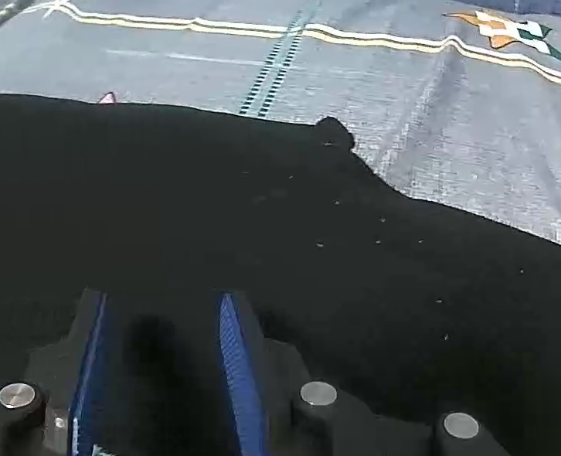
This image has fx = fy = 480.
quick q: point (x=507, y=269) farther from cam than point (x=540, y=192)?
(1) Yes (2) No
2
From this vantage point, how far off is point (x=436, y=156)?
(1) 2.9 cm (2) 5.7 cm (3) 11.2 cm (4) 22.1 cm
4
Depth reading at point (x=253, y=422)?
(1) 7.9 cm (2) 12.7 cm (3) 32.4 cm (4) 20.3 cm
1
